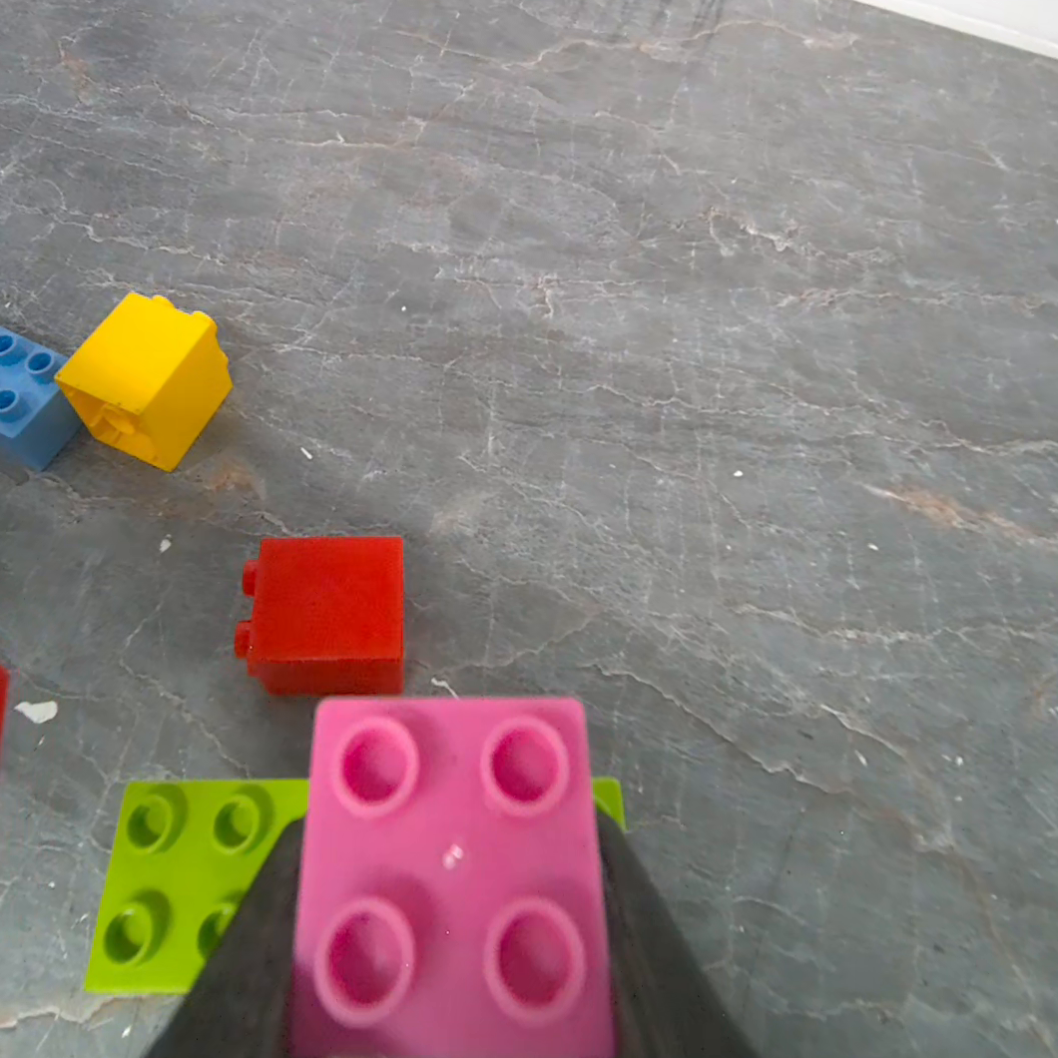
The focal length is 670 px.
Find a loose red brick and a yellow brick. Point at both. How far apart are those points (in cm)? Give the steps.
Loose red brick: at (326, 616), depth ≈ 17.2 cm
Yellow brick: at (144, 380), depth ≈ 20.6 cm
Offset in the image plane ≈ 8.7 cm
Depth offset = 20.6 - 17.2 = 3.4 cm
Total distance = sqrt(offset in the image plane^2 + depth offset^2) = sqrt(8.7^2 + 3.4^2) = 9.3 cm
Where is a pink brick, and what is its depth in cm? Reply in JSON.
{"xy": [452, 890], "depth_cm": 6.8}
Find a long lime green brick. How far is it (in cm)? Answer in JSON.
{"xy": [171, 867], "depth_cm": 12.8}
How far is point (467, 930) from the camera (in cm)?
6.7
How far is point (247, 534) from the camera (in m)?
0.216
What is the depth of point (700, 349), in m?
0.262
